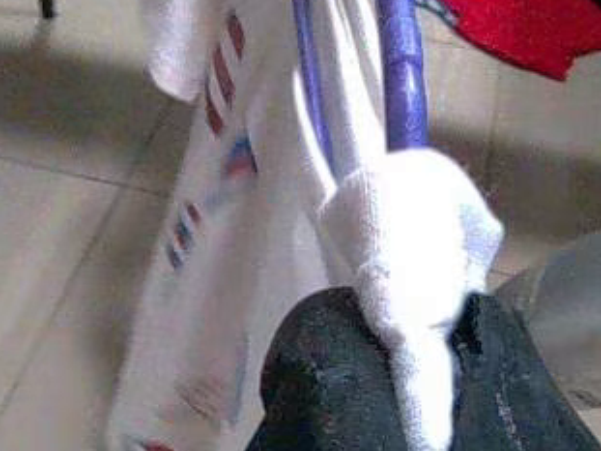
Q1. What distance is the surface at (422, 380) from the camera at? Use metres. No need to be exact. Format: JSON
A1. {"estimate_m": 0.07}

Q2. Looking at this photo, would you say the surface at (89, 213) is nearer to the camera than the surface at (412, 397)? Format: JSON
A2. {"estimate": false}

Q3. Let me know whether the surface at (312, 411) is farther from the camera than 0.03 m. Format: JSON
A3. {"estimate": true}

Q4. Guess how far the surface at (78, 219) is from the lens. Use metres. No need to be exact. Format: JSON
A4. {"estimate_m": 1.15}

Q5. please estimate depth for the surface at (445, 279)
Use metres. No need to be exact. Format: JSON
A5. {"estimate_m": 0.08}

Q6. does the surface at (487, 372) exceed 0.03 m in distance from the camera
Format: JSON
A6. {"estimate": true}

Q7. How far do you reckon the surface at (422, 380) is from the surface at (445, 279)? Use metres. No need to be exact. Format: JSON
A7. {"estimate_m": 0.01}

